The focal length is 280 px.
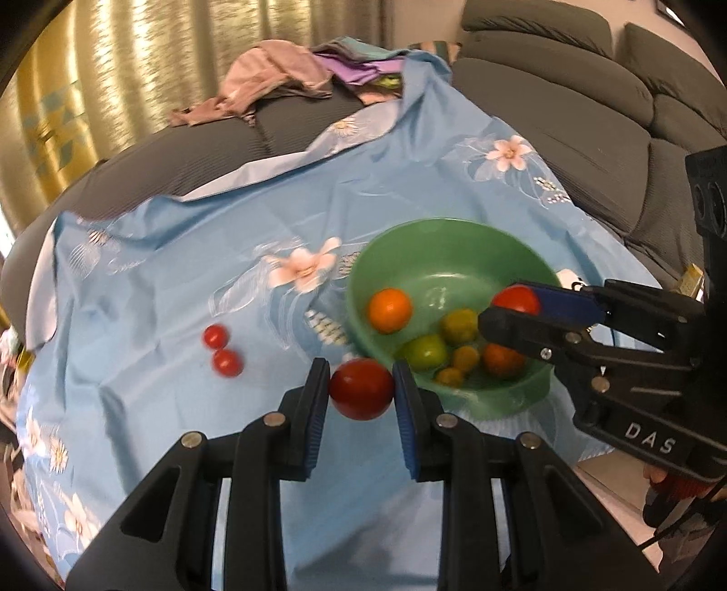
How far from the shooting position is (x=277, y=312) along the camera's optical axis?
0.953 feet

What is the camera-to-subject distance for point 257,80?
42.6 cm

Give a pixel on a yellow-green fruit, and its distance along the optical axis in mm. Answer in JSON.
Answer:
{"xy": [459, 325], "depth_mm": 256}

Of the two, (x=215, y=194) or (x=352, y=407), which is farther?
(x=215, y=194)

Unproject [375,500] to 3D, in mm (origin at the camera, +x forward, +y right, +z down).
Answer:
(165, 8, 149)

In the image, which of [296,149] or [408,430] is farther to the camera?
[296,149]

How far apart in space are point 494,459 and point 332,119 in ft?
2.22

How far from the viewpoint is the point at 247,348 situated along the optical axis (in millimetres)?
285

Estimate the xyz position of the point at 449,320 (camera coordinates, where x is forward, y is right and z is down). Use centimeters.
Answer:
(26.2, 8.2, 2.2)

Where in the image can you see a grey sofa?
[590, 113]

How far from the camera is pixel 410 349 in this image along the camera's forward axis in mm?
247

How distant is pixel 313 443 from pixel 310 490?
16.2 centimetres

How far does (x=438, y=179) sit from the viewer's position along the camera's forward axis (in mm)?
545

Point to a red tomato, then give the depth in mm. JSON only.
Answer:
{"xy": [361, 388], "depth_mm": 107}

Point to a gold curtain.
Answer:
(136, 68)

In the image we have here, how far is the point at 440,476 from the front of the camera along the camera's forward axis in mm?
65

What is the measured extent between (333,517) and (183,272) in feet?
1.27

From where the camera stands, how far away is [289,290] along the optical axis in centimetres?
29.4

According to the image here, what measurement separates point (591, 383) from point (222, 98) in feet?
2.37

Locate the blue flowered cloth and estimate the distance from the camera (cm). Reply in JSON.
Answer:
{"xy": [181, 254], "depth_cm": 40.4}

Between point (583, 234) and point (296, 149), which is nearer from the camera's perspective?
point (583, 234)

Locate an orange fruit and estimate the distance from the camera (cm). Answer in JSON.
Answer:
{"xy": [390, 310], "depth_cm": 26.6}

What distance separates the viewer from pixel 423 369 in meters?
0.24
